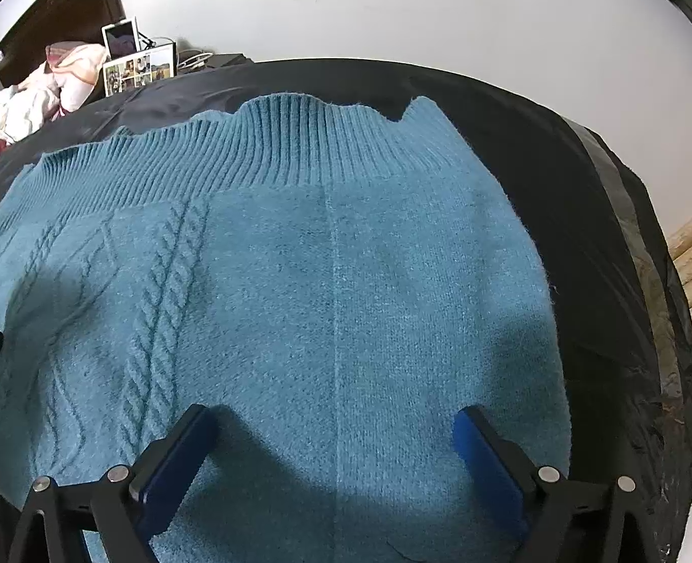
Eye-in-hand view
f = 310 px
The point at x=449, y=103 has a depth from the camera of 24.2 cm.
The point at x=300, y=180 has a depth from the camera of 16.8 cm.
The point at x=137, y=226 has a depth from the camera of 15.2 cm.
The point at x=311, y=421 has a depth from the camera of 10.6 cm.
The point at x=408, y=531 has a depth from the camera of 8.4 cm.
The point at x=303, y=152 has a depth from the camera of 17.9 cm.
